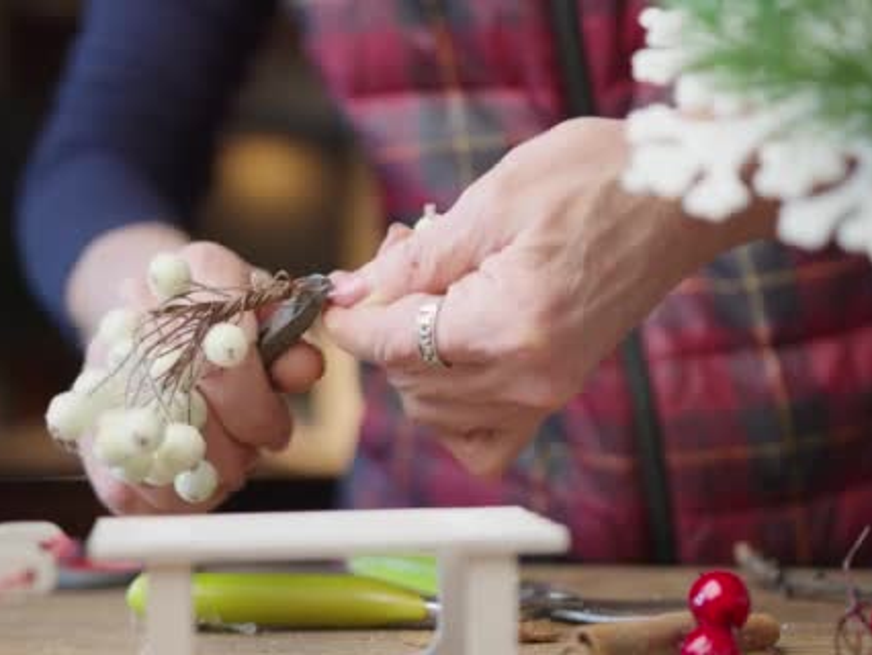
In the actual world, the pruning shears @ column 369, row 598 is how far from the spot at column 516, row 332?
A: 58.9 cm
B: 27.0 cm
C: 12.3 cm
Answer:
C
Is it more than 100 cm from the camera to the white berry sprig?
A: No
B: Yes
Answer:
A
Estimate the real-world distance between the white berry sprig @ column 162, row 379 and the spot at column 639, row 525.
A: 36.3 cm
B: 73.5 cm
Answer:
A
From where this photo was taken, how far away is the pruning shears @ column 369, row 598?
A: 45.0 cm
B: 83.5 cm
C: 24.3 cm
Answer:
B
